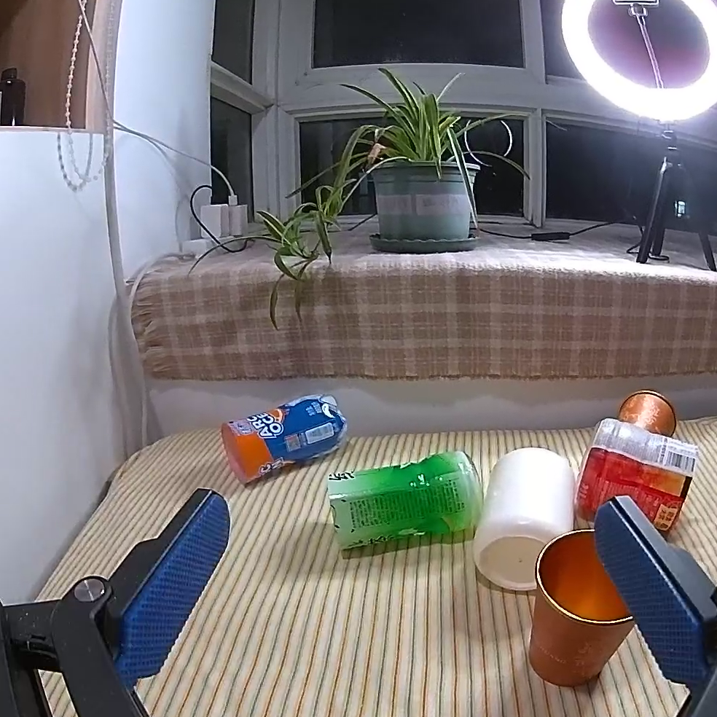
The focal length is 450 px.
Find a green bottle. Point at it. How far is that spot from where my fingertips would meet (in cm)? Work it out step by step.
Where the fingertips would meet: at (406, 488), depth ≈ 13.1 cm
Green bottle: at (432, 496), depth ≈ 33.0 cm
Forward = object depth - fingertip depth = 33.0 - 13.1 = 19.9 cm
Right of the fingertips ≈ 1.9 cm
Down from the fingertips ≈ 6.0 cm
Straight-line distance = √(forward² + right² + down²) = √(19.9² + 1.9² + 6.0²) = 20.9 cm
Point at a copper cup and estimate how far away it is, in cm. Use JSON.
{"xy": [602, 624], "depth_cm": 17.6}
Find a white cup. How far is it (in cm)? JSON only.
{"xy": [529, 509], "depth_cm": 28.5}
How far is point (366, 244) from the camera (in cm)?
61.8
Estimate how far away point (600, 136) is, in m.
1.069
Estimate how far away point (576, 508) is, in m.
0.369
